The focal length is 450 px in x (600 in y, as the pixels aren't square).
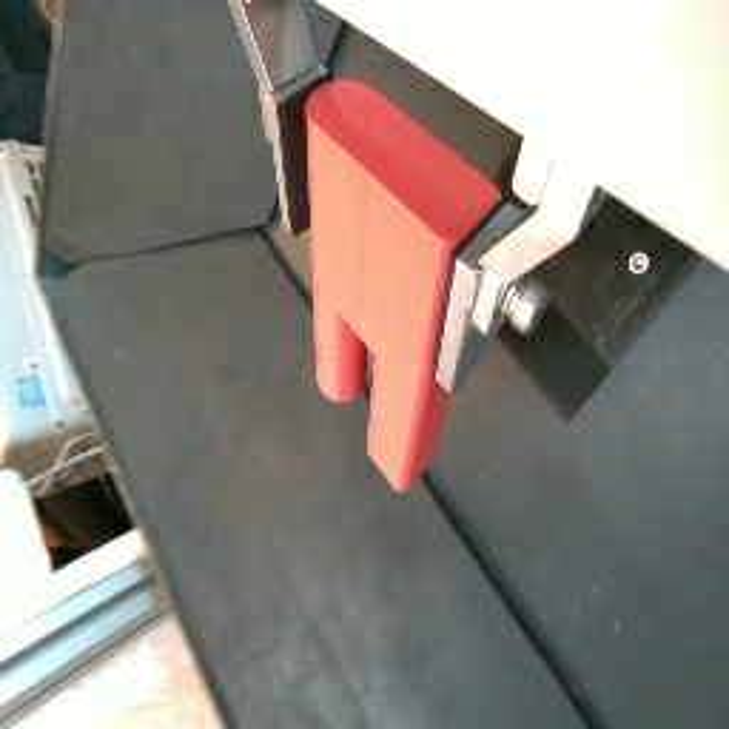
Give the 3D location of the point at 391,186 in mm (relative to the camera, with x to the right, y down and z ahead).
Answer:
(9, -33, 110)

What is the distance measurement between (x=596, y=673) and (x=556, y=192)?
12.65 inches

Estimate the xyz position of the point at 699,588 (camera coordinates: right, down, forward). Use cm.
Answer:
(20.8, 10.2, 26.7)

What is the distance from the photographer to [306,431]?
1.276ft

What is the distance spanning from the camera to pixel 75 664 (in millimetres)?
357

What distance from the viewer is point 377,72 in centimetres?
35.9

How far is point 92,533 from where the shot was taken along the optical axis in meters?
1.07

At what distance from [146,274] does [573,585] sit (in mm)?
437

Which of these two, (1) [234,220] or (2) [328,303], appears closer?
(2) [328,303]

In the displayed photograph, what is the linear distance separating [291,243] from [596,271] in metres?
0.27

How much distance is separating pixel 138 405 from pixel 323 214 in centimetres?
34.0

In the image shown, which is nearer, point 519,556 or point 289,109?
point 289,109

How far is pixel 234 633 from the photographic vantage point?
34.6 centimetres

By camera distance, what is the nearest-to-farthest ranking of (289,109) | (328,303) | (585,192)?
(585,192) → (289,109) → (328,303)

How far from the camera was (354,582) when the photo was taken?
13.72 inches

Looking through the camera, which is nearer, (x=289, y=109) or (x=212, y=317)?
(x=289, y=109)

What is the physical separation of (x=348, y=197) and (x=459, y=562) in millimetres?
281

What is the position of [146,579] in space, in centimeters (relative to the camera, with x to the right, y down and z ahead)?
(-19.3, 14.9, 40.6)

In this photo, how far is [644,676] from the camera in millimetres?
291

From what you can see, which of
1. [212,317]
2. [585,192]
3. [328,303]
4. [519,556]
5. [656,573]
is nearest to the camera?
[585,192]

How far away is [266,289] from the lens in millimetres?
437

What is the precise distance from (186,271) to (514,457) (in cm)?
33.7

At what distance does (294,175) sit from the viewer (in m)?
0.14
